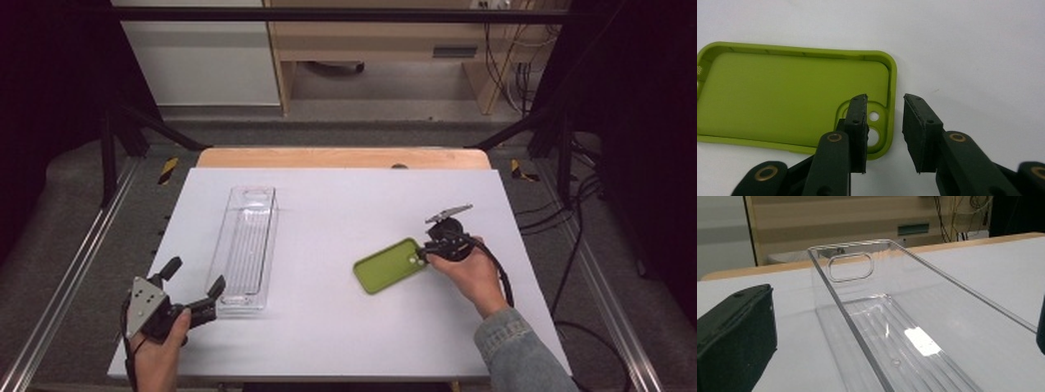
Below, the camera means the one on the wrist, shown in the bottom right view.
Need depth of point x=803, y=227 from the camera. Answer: 1.45 m
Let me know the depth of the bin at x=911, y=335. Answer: 0.28 m
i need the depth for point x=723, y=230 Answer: 1.29 m
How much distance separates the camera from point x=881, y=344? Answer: 0.27 m
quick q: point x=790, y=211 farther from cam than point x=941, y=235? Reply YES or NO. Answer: NO
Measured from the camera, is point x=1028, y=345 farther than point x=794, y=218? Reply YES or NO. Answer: NO
